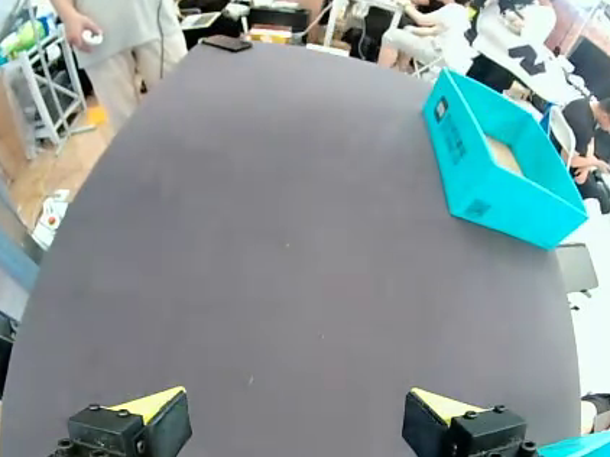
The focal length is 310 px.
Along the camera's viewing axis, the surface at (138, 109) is 55 cm out.
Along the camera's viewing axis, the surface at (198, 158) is 48 cm out.
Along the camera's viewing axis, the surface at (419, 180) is 55 cm out.
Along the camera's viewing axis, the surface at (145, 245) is 38 cm out.
